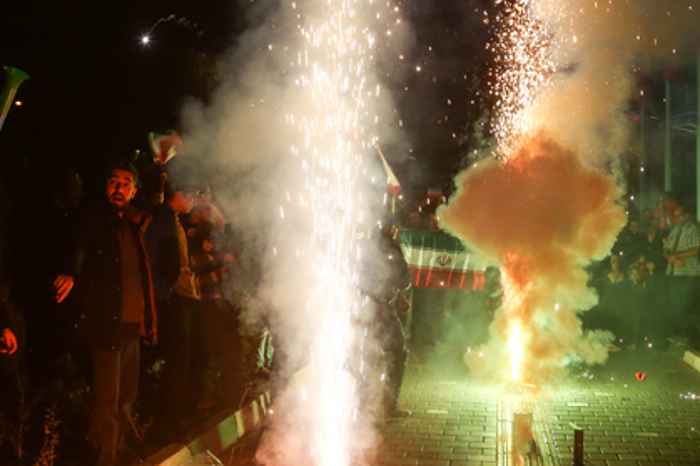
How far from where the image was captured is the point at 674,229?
1588 centimetres

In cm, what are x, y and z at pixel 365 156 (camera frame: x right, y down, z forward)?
(27, -145, 1654)

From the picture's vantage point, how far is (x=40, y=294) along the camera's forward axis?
7.81 m

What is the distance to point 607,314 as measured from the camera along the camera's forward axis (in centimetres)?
1551

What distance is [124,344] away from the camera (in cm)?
616

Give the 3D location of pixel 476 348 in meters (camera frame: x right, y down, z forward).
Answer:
(2.15, 1.97, 14.76)

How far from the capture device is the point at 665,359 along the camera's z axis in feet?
47.1

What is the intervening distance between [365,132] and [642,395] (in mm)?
8502

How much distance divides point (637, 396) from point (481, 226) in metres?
4.26

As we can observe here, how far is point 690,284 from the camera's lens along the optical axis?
50.4 feet

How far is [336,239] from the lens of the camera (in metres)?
11.4

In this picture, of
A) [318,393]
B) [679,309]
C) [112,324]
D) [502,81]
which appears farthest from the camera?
[502,81]

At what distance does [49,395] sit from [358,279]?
4114 mm

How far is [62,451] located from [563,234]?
31.7 feet

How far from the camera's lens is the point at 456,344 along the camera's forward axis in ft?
49.5

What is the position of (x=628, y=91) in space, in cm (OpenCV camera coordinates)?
(713, -362, 2296)

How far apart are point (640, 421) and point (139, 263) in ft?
19.8

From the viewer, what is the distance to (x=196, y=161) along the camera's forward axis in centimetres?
1129

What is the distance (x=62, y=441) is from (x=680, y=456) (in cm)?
546

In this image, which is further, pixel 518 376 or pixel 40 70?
pixel 518 376

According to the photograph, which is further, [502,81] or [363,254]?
[502,81]

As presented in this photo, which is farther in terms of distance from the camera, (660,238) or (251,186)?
(660,238)

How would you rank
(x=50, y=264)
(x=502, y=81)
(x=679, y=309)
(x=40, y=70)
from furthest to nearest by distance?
(x=502, y=81) → (x=679, y=309) → (x=40, y=70) → (x=50, y=264)
